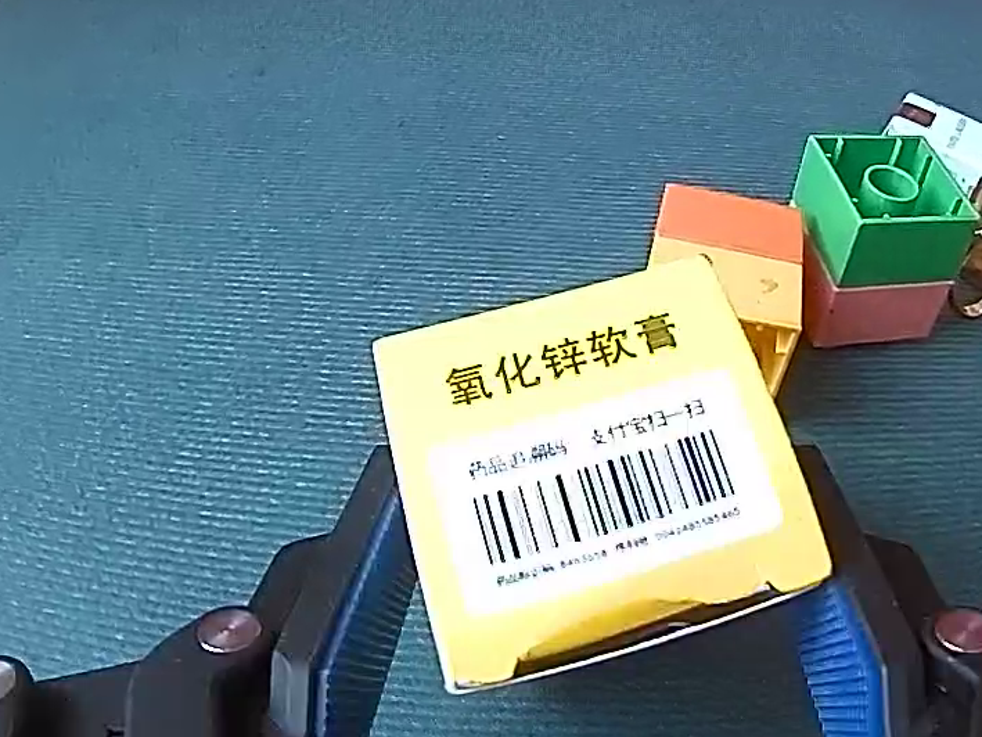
(1) How wide must the gripper open to fit around the yellow carton at column 590, row 474? Don't guess: give "N/A" if it isn't shown.
Solution: 43 mm
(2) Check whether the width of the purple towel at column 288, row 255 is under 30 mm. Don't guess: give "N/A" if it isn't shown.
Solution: N/A
